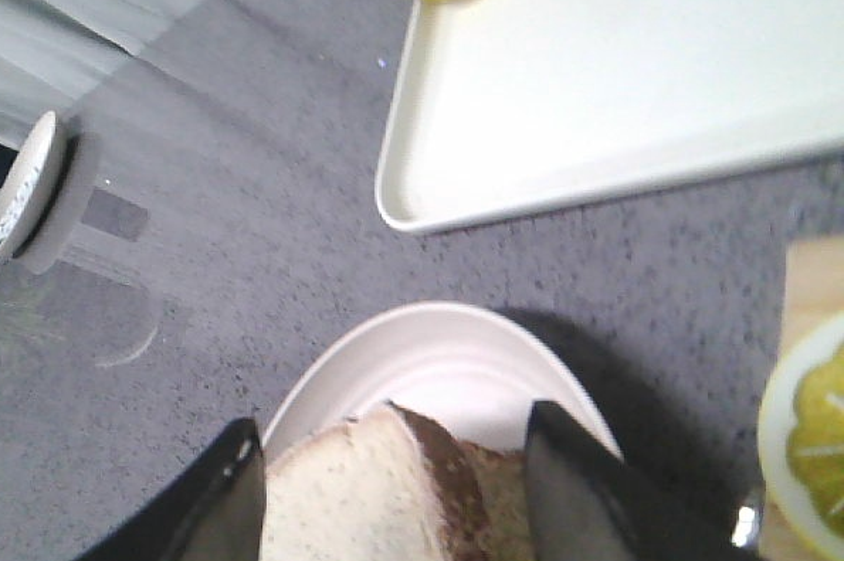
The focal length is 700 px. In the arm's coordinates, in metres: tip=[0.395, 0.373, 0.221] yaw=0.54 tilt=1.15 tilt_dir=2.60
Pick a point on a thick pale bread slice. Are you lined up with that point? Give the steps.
Thick pale bread slice: at (376, 536)
Spot straight below the gripper: (716, 554)
Error right in the picture ≈ -0.053 m
Error up in the picture ≈ 0.004 m
Picture right, in the arm's axes = (cos(yaw), sin(yaw)) = (cos(0.54), sin(0.54)) = (0.858, 0.514)
Picture up, in the arm's axes = (-sin(yaw), cos(yaw)) = (-0.514, 0.858)
Move = error right × picture right + error up × picture up = -0.053 × (0.858, 0.514) + 0.004 × (-0.514, 0.858) = (-0.048, -0.024) m
Goal = tip + move = (0.395, 0.373) + (-0.048, -0.024) = (0.347, 0.349) m
Length of the move = √((-0.048)² + (-0.024)²) = 0.054 m
Lined up (within 0.02 m)? 0.054 ≥ 0.02, so no
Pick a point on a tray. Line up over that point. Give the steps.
Tray: at (599, 74)
Spot straight below the gripper: (716, 554)
Error right in the picture ≈ 0.005 m, after correcting for the viewing angle (in raw pixels, the point is left of the landing spot)
Error up in the picture ≈ 0.170 m
Picture right, in the arm's axes = (cos(yaw), sin(yaw)) = (cos(0.54), sin(0.54)) = (0.858, 0.514)
Picture up, in the arm's axes = (-sin(yaw), cos(yaw)) = (-0.514, 0.858)
Move = error right × picture right + error up × picture up = 0.005 × (0.858, 0.514) + 0.170 × (-0.514, 0.858) = (-0.083, 0.148) m
Goal = tip + move = (0.395, 0.373) + (-0.083, 0.148) = (0.312, 0.521) m
Length of the move = √((-0.083)² + 0.148²) = 0.170 m
Lined up to begin with (within 0.02 m)? 0.170 ≥ 0.02, so no
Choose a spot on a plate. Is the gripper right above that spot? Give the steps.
Plate: at (454, 361)
Spot straight below the gripper: (716, 554)
Error right in the picture ≈ -0.068 m
Error up in the picture ≈ 0.073 m
Picture right, in the arm's axes = (cos(yaw), sin(yaw)) = (cos(0.54), sin(0.54)) = (0.858, 0.514)
Picture up, in the arm's axes = (-sin(yaw), cos(yaw)) = (-0.514, 0.858)
Move = error right × picture right + error up × picture up = -0.068 × (0.858, 0.514) + 0.073 × (-0.514, 0.858) = (-0.096, 0.028) m
Goal = tip + move = (0.395, 0.373) + (-0.096, 0.028) = (0.299, 0.401) m
Length of the move = √((-0.096)² + 0.028²) = 0.100 m
Lined up (within 0.02 m)? 0.100 ≥ 0.02, so no
